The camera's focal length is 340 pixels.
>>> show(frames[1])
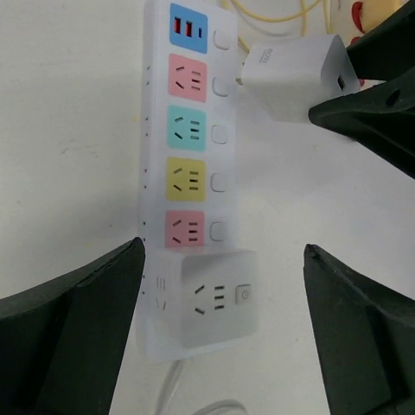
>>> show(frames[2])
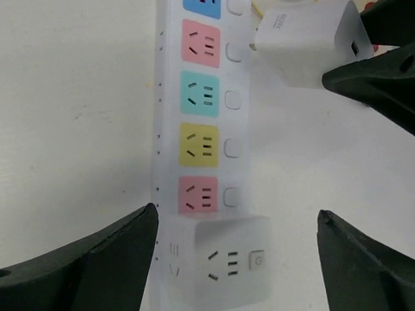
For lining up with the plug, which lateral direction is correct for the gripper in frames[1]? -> right
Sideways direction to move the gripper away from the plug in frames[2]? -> left
